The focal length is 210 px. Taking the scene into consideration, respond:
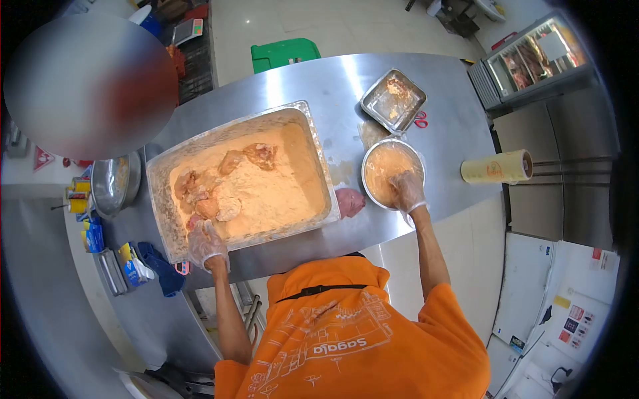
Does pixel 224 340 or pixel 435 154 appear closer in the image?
pixel 224 340

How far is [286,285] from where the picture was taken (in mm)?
544

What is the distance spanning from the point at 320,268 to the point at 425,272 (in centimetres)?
29.1

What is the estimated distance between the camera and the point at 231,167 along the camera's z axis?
58.7 centimetres

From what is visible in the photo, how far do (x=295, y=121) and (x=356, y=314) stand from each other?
51.9 cm

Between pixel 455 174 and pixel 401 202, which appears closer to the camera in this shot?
pixel 401 202

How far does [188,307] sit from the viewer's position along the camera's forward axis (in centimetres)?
63.8

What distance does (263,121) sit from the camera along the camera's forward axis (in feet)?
1.708

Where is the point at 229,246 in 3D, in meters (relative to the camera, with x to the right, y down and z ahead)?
(-0.223, 0.116, 0.505)

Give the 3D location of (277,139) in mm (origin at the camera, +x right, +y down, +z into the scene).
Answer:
(-112, -199, 615)

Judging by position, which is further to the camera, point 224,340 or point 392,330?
point 224,340

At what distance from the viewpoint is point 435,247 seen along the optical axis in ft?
1.473

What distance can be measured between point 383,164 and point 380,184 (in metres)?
0.060

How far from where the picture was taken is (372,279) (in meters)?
0.555

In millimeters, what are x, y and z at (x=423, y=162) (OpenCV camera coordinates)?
(356, -133, 585)

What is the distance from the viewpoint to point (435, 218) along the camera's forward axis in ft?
2.298

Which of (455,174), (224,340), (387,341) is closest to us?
(387,341)

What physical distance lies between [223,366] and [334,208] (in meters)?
0.453

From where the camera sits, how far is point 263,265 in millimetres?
670

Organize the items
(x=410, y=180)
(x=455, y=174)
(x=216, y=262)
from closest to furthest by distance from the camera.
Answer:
(x=216, y=262) → (x=410, y=180) → (x=455, y=174)

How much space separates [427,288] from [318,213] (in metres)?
0.357

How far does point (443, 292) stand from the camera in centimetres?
31.1

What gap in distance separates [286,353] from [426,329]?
23.6 cm
